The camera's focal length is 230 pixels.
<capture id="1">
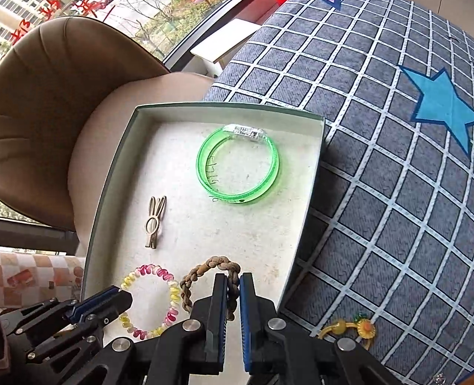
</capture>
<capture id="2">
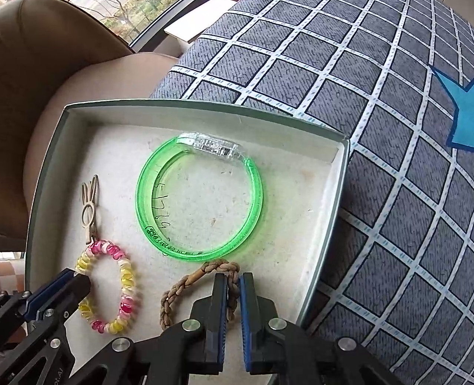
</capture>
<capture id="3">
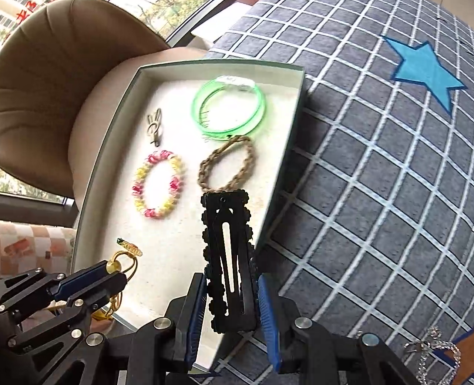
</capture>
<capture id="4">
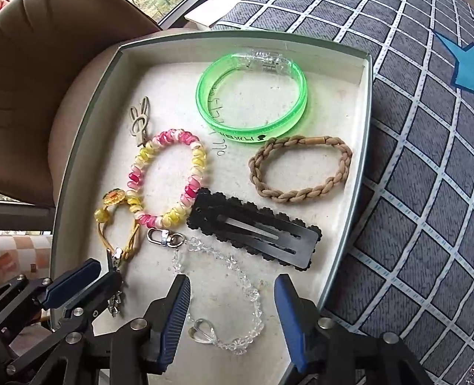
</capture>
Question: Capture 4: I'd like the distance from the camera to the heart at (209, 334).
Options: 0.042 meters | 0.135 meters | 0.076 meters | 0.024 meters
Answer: 0.135 meters

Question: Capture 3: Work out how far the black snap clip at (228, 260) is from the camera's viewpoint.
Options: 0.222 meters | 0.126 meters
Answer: 0.126 meters

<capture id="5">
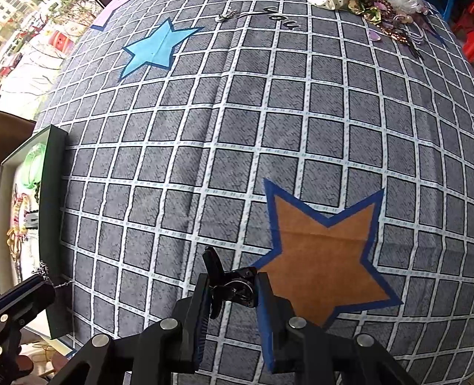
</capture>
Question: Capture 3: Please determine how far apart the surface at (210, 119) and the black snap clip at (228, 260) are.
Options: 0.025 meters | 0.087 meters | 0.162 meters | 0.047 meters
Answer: 0.162 meters

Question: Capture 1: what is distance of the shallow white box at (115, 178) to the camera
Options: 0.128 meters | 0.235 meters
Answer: 0.235 meters

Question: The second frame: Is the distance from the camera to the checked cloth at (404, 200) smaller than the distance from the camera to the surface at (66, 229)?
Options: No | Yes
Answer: Yes

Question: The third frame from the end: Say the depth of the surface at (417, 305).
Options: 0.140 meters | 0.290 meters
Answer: 0.140 meters

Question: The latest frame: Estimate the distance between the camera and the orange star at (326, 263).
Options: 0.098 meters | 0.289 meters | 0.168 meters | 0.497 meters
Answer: 0.168 meters

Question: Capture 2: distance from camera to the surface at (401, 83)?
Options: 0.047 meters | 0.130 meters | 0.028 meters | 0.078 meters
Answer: 0.130 meters

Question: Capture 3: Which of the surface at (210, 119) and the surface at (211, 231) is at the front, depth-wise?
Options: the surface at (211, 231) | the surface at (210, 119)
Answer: the surface at (211, 231)

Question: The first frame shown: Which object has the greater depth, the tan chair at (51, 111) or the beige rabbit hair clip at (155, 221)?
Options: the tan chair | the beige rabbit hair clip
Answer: the tan chair

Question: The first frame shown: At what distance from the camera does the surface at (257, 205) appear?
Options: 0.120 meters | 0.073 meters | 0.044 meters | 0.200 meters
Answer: 0.200 meters

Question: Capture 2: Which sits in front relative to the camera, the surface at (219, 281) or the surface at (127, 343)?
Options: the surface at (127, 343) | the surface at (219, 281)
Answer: the surface at (127, 343)

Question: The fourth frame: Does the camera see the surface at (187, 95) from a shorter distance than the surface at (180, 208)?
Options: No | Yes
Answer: No

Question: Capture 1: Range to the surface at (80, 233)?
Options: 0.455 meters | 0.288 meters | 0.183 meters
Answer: 0.455 meters

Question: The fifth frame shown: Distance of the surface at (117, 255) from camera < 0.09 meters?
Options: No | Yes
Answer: No

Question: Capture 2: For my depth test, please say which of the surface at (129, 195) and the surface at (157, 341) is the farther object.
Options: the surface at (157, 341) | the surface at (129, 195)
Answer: the surface at (129, 195)

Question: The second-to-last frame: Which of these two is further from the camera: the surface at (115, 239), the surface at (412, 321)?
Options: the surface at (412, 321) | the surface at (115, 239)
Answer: the surface at (115, 239)

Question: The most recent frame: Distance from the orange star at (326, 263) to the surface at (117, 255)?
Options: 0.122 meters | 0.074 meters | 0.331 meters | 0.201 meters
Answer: 0.201 meters

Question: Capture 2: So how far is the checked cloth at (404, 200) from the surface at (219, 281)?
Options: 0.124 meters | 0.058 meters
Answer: 0.124 meters

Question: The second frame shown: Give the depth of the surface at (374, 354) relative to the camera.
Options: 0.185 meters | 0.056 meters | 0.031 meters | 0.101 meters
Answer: 0.101 meters

